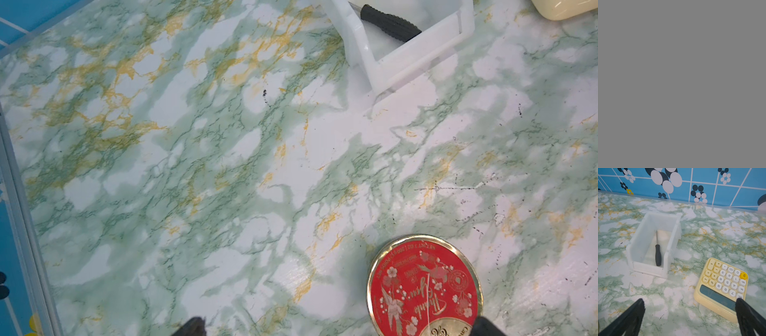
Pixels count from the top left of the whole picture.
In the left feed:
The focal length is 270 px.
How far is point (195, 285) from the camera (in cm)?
29.7
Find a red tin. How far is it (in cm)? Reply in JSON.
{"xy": [423, 299], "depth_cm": 23.5}
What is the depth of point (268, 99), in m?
0.324
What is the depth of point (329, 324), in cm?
27.5
